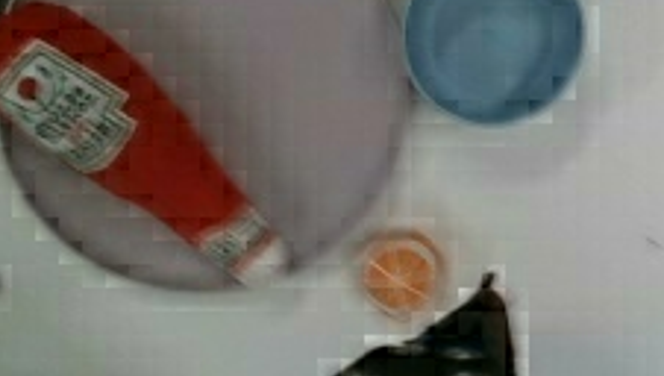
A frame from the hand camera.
**Say the depth of the spot at (568, 13).**
About 55.1 cm from the camera.

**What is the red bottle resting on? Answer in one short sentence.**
The red bottle is resting on a round, greyish plate.

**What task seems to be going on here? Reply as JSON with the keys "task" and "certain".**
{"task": "possibly picking up or moving items on a table, though no action is clearly shown", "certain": false}

**From where this photo was taken, how far away is the spot at (86, 139)?**
Roughly 56.5 cm.

**What's the camera depth reading for the spot at (571, 180)?**
It's about 58.1 cm away.

**Range to the orange slice seen at (401, 271)?**
It's 59.2 cm away.

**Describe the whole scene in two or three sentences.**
A red bottle with a pale label lies across a large, round, greyish plate on a white surface. A blue bowl sits near the top right, and an orange slice is below it. A shiny black object pokes in from the bottom edge.

